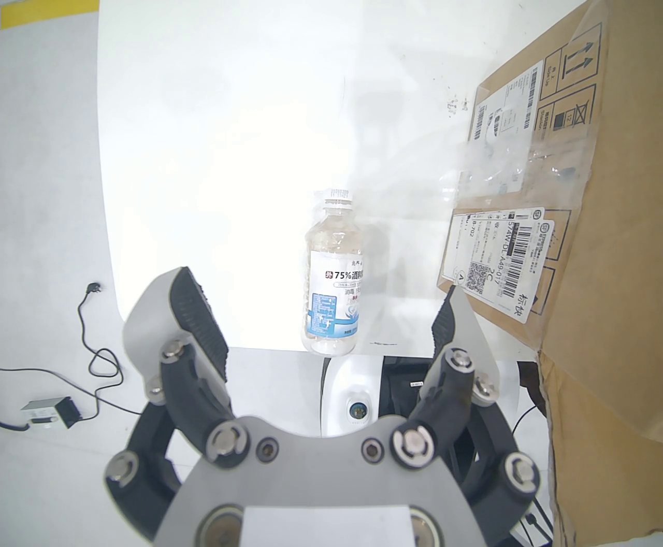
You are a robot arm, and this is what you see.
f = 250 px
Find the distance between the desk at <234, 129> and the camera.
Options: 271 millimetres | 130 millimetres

271 millimetres

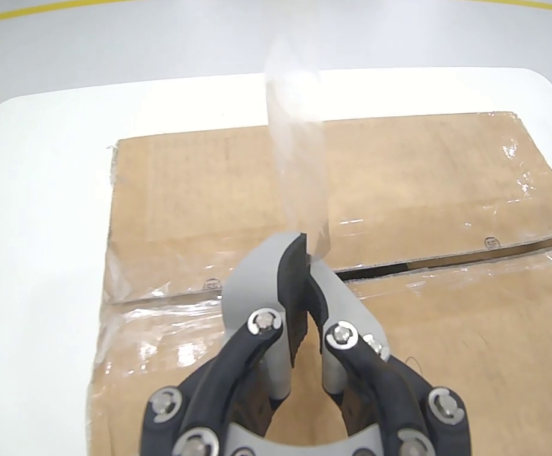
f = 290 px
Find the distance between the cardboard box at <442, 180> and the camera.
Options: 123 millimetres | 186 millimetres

186 millimetres

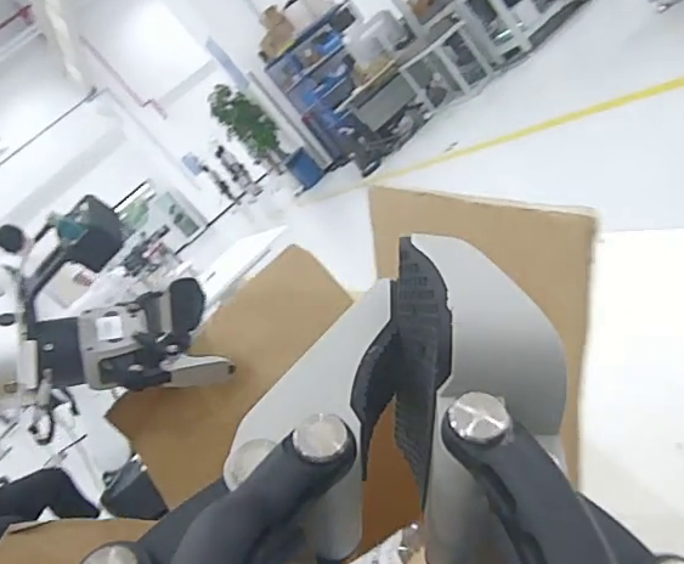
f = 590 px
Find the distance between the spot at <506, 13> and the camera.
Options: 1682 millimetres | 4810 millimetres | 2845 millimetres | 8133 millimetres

4810 millimetres

